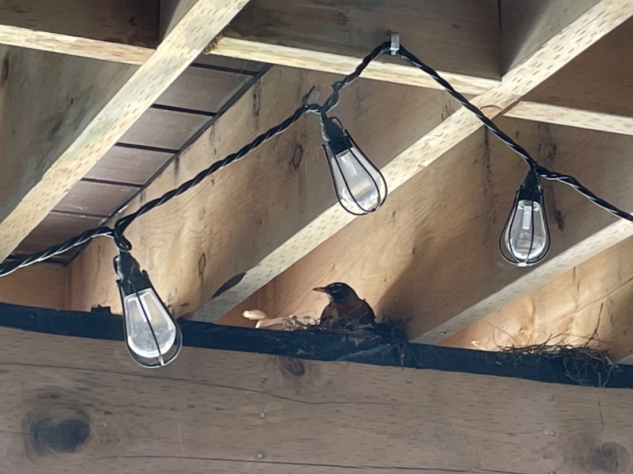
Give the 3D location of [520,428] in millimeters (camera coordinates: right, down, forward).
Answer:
(387, 364, 2247)

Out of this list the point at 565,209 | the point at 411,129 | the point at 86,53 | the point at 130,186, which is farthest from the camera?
the point at 130,186

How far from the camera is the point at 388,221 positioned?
2.43m

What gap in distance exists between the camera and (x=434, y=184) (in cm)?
231

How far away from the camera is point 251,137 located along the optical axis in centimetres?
212

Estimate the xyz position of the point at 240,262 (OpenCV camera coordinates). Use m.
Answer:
(-0.14, 0.05, 2.18)

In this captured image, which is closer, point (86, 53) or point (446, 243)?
point (86, 53)

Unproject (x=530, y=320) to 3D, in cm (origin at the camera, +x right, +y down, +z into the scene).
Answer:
(47, 19, 262)

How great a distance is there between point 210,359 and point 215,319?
11.7 inches

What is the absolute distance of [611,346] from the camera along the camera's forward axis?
242 cm

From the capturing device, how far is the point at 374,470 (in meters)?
2.09

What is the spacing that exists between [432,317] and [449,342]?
23.4 inches

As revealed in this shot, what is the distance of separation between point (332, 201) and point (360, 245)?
610mm

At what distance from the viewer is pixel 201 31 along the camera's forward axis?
137 cm

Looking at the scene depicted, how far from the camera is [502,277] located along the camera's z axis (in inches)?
83.9

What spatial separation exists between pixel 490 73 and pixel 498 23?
0.28 feet

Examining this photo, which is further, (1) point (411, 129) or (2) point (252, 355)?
(2) point (252, 355)

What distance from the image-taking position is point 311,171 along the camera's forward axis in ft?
6.59

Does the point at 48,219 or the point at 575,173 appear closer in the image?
the point at 575,173

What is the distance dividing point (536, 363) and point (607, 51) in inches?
31.8

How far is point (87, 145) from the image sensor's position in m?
1.61

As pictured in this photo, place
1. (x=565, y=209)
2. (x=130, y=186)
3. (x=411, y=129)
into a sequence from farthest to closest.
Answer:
(x=130, y=186) > (x=565, y=209) > (x=411, y=129)

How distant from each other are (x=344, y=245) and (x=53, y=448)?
0.88 m
